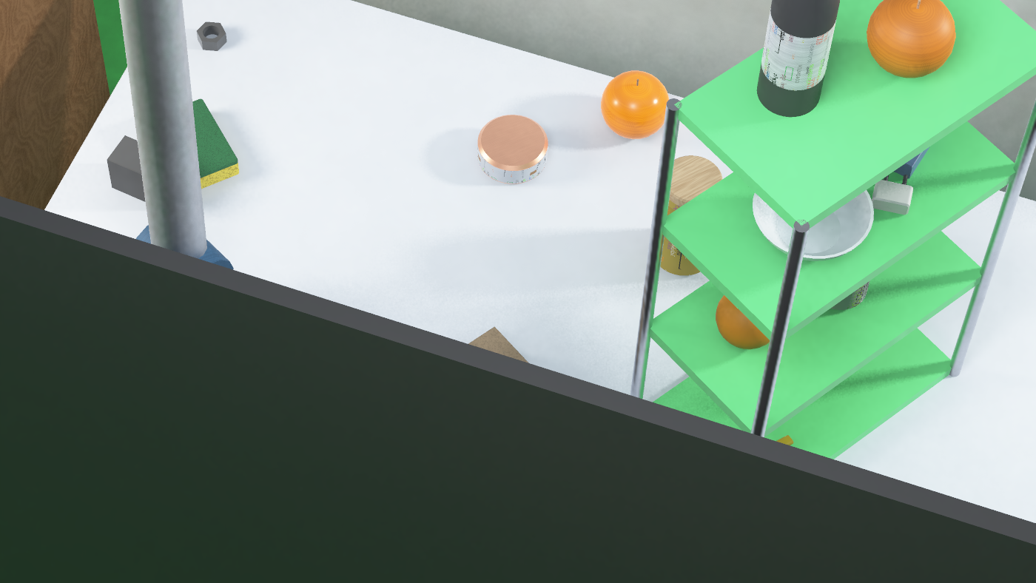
Operator: Along the viewing direction, how far away is the surface at (926, 539)?
Robot: 2.09 metres
Operator: Tell me which of the charger at (892, 196) and the can at (512, 149) is more distant from the lens.
Robot: the can
Operator: How far from the camera would you say the nut at (212, 30) is?
Robot: 3.08 metres
Operator: Calculate the distance from the can at (512, 149) to the nut at (212, 30).
Robot: 0.43 metres
